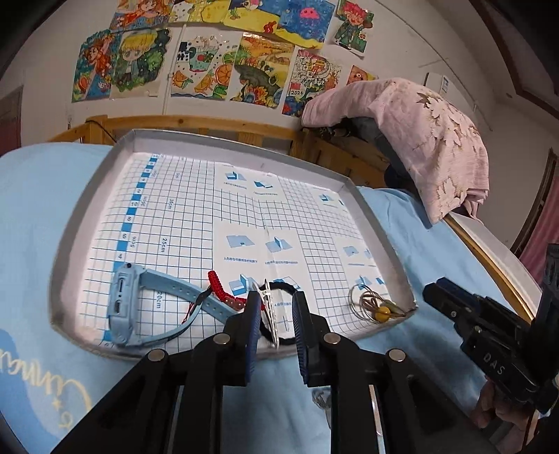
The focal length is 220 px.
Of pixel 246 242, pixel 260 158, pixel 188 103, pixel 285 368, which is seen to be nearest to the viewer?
pixel 285 368

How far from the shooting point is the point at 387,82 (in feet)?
1.445

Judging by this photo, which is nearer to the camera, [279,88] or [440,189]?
[440,189]

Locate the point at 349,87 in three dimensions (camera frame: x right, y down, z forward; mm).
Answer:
(272, -577, 610)

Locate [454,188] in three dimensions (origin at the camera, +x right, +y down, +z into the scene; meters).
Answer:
(0.410, -0.126, 0.355)

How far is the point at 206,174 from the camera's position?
0.246 metres

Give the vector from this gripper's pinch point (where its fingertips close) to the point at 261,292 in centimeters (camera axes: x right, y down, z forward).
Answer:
(-1.3, 0.7, 5.0)

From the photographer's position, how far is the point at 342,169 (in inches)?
31.93

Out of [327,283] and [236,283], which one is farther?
[327,283]

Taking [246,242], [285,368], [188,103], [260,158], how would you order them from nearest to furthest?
1. [285,368]
2. [246,242]
3. [260,158]
4. [188,103]

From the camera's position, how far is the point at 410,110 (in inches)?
15.90

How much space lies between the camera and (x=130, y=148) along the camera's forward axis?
208mm

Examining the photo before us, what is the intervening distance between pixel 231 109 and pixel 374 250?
90.8 centimetres

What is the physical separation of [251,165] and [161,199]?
0.472 feet

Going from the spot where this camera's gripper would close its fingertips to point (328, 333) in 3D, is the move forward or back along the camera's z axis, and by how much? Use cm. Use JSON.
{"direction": "back", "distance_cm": 5.0}

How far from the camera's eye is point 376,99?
45.0 centimetres

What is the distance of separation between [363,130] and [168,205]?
0.681m

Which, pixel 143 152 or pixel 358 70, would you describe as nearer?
pixel 143 152

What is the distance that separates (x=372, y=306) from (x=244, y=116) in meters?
0.978

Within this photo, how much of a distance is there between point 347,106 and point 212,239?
700mm

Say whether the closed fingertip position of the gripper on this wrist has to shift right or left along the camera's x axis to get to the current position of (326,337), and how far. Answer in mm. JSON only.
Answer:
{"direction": "right", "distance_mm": 20}

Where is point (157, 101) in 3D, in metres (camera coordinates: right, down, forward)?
(-0.532, -0.634, 0.697)

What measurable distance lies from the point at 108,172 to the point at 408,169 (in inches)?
22.65

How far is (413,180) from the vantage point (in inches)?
16.55

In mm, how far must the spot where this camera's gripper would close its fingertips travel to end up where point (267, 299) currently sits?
50

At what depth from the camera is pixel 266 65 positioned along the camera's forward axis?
73.6 centimetres

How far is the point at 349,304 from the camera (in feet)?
0.703
